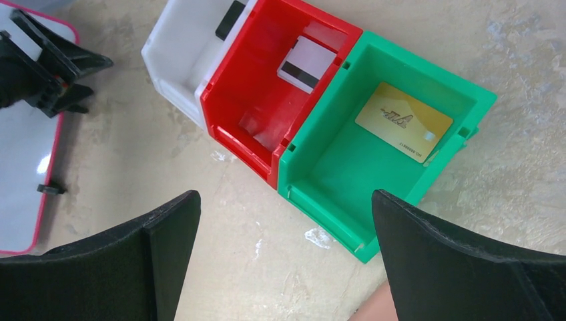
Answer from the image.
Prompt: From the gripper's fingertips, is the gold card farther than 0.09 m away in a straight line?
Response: Yes

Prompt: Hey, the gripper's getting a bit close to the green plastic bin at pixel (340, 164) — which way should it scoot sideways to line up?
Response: right

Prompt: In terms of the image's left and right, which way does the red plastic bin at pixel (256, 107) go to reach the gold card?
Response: right

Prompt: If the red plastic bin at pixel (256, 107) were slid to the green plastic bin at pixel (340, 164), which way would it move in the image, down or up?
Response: down

